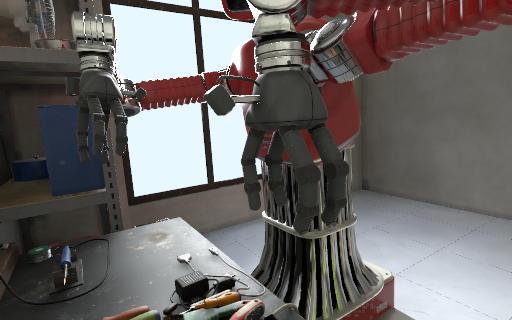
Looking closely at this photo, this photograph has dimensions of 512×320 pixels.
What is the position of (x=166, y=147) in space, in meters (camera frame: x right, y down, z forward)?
(-0.584, -0.082, 1.883)

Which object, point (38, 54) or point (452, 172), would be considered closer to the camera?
point (38, 54)

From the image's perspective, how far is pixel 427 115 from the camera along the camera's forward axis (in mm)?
2294

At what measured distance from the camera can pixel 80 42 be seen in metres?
0.537

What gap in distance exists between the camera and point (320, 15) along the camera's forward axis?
309 mm

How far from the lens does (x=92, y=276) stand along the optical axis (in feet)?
2.272

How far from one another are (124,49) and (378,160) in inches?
89.82

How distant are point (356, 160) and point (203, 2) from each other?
1937 mm

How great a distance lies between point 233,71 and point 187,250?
0.534 meters

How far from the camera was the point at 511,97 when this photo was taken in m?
1.845

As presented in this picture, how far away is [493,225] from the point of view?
186.2 centimetres

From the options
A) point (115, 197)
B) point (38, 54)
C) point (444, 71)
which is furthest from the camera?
point (444, 71)

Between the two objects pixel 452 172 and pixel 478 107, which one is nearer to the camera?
pixel 478 107

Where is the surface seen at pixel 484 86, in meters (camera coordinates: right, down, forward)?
(1.551, -0.499, 1.957)

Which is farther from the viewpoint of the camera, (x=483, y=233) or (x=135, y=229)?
(x=483, y=233)

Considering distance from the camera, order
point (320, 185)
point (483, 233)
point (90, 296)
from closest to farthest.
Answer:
point (90, 296)
point (320, 185)
point (483, 233)

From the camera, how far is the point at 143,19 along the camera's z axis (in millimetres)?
1743

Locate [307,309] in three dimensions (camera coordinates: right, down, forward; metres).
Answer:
(0.136, 0.394, 0.759)

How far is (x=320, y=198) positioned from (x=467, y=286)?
100.2 cm

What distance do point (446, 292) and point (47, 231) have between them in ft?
6.433

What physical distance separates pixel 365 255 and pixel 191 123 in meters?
1.347

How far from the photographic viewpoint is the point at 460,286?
4.124 ft

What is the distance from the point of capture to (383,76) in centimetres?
256.8
